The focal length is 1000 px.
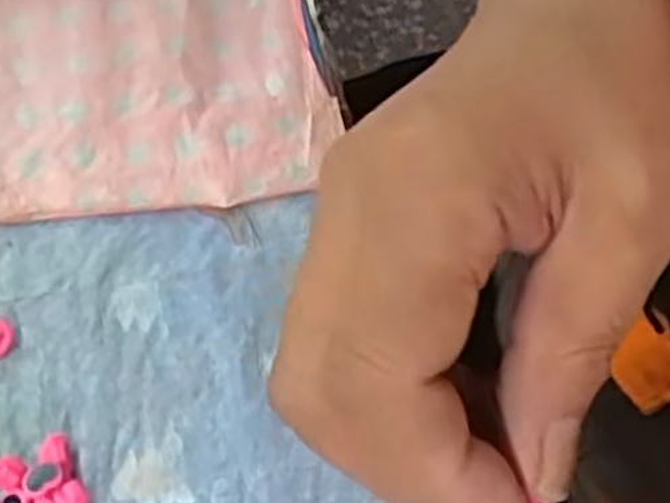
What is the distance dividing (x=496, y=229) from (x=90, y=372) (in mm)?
161

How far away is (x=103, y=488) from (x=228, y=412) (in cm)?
4.4

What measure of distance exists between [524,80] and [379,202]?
0.041 meters

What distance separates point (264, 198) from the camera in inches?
13.36

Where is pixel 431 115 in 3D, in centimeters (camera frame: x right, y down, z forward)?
(1.9, -2.7, 20.1)

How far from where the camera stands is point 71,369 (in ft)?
1.016

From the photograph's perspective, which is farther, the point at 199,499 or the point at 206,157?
the point at 206,157

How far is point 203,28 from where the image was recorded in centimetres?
37.4

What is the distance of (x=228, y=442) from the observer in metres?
0.303

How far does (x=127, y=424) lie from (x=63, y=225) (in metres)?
0.074

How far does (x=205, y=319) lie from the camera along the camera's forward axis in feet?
1.047

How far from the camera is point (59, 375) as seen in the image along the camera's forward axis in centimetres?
30.9

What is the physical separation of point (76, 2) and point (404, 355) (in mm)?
242

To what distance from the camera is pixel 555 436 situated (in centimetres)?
21.6

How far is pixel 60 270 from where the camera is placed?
325 mm

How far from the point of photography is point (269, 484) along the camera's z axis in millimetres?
298

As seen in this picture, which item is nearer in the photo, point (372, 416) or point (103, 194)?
point (372, 416)

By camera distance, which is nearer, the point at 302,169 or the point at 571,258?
the point at 571,258

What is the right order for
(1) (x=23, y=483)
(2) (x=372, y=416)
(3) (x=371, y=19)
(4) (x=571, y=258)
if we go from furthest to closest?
(3) (x=371, y=19) > (1) (x=23, y=483) > (4) (x=571, y=258) > (2) (x=372, y=416)

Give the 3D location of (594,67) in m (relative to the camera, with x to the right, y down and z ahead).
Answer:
(0.054, -0.039, 0.213)

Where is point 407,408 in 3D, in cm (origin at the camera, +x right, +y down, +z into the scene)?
(1.3, 3.0, 19.2)

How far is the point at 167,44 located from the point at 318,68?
0.187ft

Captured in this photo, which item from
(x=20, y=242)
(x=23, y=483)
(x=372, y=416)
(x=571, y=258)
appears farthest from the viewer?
(x=20, y=242)
